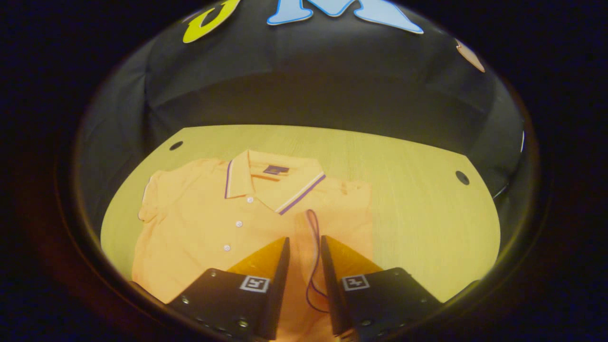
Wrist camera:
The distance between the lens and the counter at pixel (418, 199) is 0.183m.
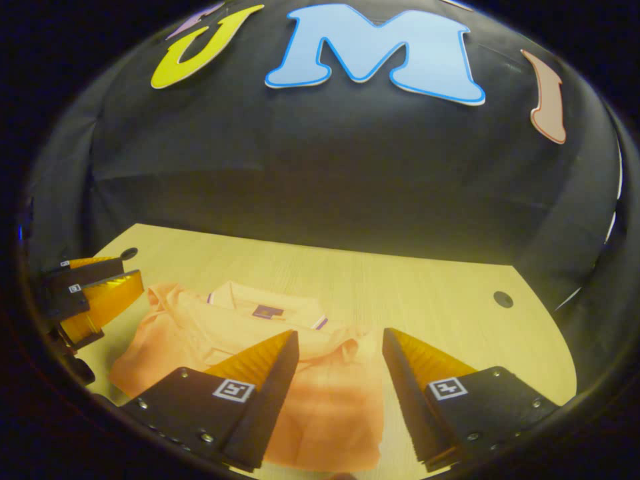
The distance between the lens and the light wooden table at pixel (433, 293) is 0.306m.
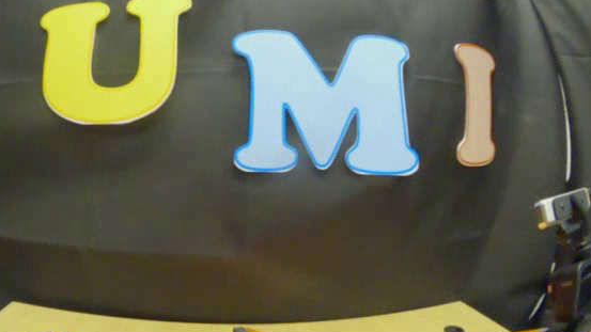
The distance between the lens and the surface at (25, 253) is 0.550m.
